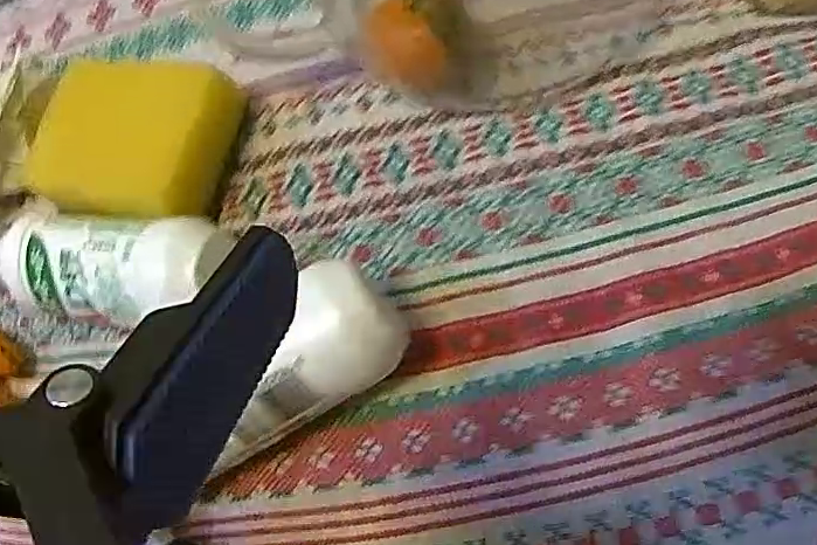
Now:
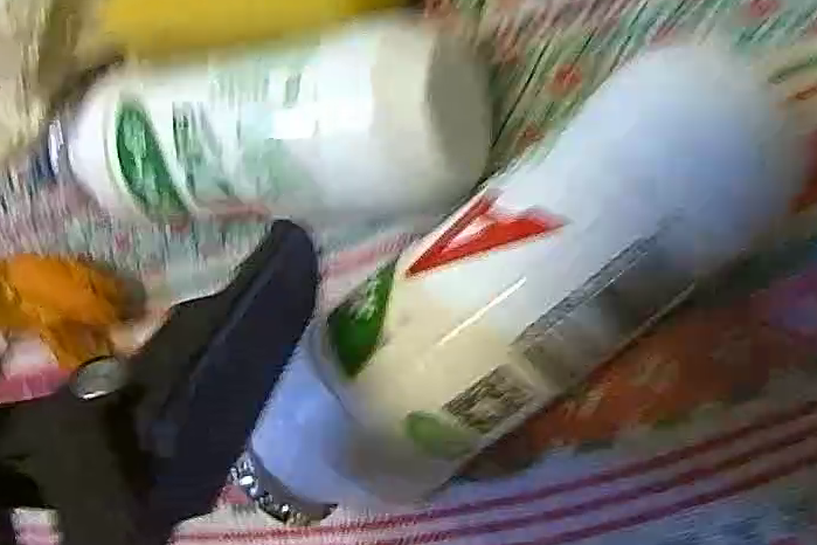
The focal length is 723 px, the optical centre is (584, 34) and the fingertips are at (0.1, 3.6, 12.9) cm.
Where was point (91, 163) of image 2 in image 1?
[7, 265]
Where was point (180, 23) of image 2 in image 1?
[69, 189]
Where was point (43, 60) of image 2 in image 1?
out of view
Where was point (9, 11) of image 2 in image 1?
out of view
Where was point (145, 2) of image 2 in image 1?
[49, 169]
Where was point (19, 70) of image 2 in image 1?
out of view
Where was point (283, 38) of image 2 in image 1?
[130, 216]
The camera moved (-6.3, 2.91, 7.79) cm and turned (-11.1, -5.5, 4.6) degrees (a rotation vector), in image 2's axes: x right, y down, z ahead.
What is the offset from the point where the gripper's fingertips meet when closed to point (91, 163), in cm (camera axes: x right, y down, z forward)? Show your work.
In image 1: (7, 265)
Lens distortion: too large to triangulate
Estimated depth: about 14.1 cm
Right of the camera: about -11.8 cm
Down from the camera: about 3.1 cm
Offset = (right, down, depth) - fingertips = (-11.8, 3.1, 14.1) - (0.1, 3.6, 12.9) = (-11.9, -0.5, 1.2) cm
Between the fingers? no
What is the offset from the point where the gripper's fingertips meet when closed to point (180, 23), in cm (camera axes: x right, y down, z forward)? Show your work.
In image 1: (69, 189)
Lens distortion: too large to triangulate
Estimated depth: about 15.2 cm
Right of the camera: about -9.6 cm
Down from the camera: about -0.2 cm
Offset = (right, down, depth) - fingertips = (-9.6, -0.2, 15.2) - (0.1, 3.6, 12.9) = (-9.7, -3.8, 2.3) cm
Between the fingers? no
